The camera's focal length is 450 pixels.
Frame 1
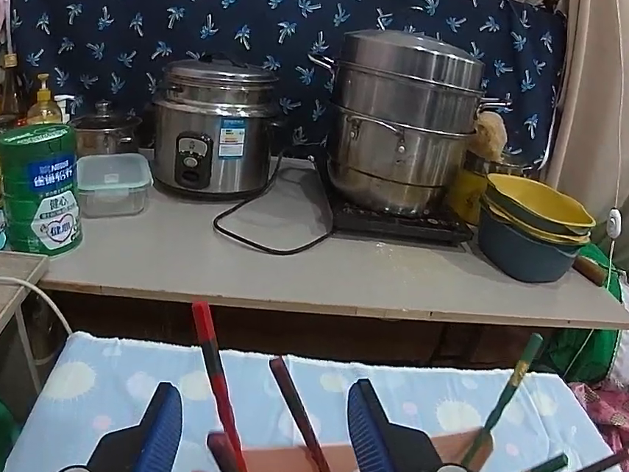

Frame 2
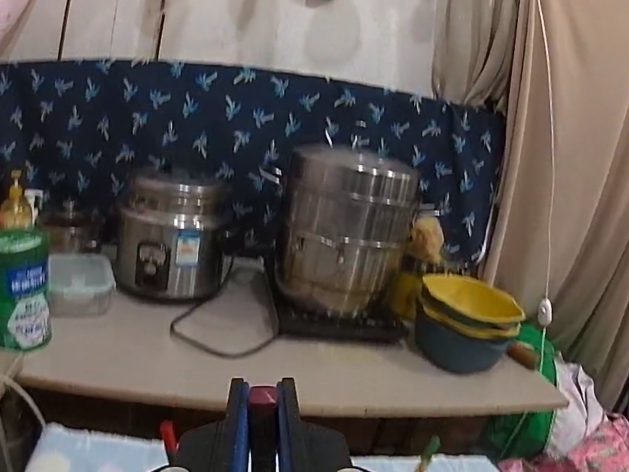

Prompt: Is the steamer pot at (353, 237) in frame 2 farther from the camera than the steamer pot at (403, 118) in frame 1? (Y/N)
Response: Y

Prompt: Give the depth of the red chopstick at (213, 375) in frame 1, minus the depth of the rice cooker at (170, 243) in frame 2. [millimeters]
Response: -664 mm

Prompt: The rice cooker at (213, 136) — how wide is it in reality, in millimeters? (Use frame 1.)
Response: 226 mm

